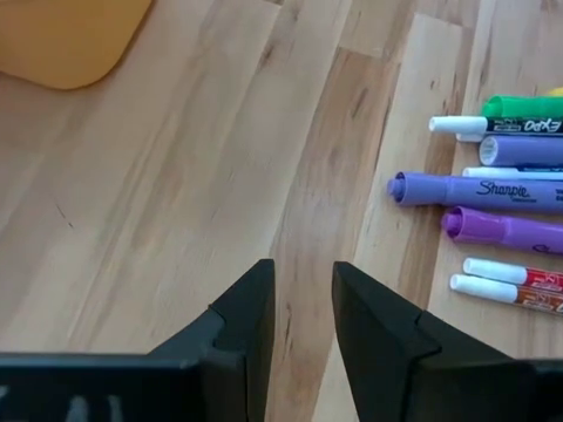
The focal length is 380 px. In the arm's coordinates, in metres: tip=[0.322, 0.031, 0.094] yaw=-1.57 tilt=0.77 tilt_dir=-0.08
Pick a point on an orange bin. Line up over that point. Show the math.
Orange bin: at (53, 41)
Going straight down, the gripper lands at: (282, 325)
Error right in the image ≈ -0.112 m
Error up in the image ≈ 0.118 m
Image right, in the arm's axes = (cos(yaw), sin(yaw)) = (cos(-1.57), sin(-1.57)) = (0.001, -1.000)
Image up, in the arm's axes = (-sin(yaw), cos(yaw)) = (1.000, 0.001)
Move = error right × image right + error up × image up = -0.112 × (0.001, -1.000) + 0.118 × (1.000, 0.001) = (0.118, 0.112) m
Target = tip + move = (0.322, 0.031) + (0.118, 0.112) = (0.440, 0.143) m
Distance to move = √(0.118² + 0.112²) = 0.163 m
Lined up already (within 0.02 m)? 0.163 ≥ 0.02, so no
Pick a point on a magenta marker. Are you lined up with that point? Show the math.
Magenta marker: at (473, 226)
Going straight down, the gripper lands at: (282, 325)
Error right in the image ≈ 0.100 m
Error up in the image ≈ 0.049 m
Image right, in the arm's axes = (cos(yaw), sin(yaw)) = (cos(-1.57), sin(-1.57)) = (0.001, -1.000)
Image up, in the arm's axes = (-sin(yaw), cos(yaw)) = (1.000, 0.001)
Move = error right × image right + error up × image up = 0.100 × (0.001, -1.000) + 0.049 × (1.000, 0.001) = (0.049, -0.100) m
Target = tip + move = (0.322, 0.031) + (0.049, -0.100) = (0.371, -0.069) m
Distance to move = √(0.049² + (-0.100)²) = 0.111 m
Lined up (within 0.02 m)? 0.111 ≥ 0.02, so no
